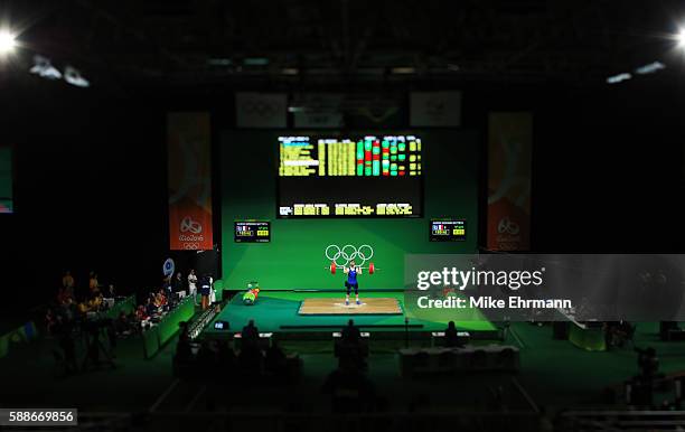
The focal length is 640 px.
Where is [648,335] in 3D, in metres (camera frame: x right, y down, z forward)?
(6.60, 2.57, 13.77)

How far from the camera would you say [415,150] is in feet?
54.8

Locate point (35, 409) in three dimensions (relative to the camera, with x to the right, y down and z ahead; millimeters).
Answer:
(-4194, 2635, 8719)

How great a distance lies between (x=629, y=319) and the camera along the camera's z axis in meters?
14.2

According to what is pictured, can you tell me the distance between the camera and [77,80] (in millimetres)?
13352

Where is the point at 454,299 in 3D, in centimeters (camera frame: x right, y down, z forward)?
(271, 201, 1538)

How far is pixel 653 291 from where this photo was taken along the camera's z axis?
14.2 meters

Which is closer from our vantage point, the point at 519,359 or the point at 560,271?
the point at 519,359

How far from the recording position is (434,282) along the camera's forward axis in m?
16.8

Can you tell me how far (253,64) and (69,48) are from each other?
3.64 meters

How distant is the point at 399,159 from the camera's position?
1673 centimetres

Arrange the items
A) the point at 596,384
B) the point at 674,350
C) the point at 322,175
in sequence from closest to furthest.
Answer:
the point at 596,384, the point at 674,350, the point at 322,175

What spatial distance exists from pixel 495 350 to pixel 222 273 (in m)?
9.03

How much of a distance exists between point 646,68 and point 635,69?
14.0 inches

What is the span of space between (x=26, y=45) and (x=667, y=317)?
13698 millimetres

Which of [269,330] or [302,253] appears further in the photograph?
[302,253]

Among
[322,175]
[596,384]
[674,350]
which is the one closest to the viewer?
[596,384]

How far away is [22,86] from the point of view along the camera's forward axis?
1527 cm

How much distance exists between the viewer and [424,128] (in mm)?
17047

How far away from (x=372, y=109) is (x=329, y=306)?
6.40 m

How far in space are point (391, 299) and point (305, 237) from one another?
3.04 m

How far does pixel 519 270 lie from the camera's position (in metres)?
15.4

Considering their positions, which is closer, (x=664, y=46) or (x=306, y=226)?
(x=664, y=46)
